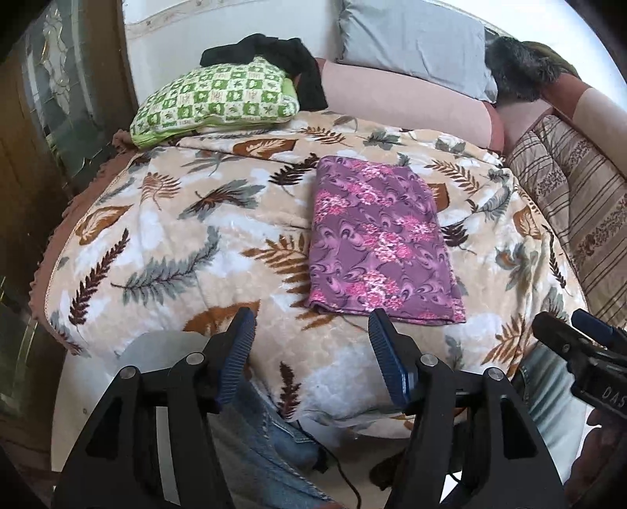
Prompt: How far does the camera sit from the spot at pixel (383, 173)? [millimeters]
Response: 388 mm

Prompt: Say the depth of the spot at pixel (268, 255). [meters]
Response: 0.346 m

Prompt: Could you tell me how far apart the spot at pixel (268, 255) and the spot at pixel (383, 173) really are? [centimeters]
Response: 23.8 cm

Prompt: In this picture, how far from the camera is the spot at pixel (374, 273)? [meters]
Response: 0.292 m

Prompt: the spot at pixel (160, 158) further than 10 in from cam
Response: yes

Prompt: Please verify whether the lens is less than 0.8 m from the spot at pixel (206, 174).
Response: yes

